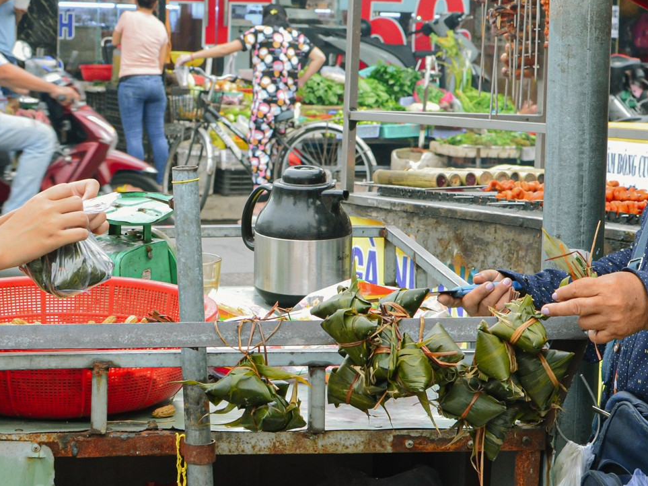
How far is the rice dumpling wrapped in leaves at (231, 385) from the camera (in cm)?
178.6
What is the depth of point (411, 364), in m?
1.710
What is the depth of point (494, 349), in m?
1.729
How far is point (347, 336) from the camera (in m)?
1.764
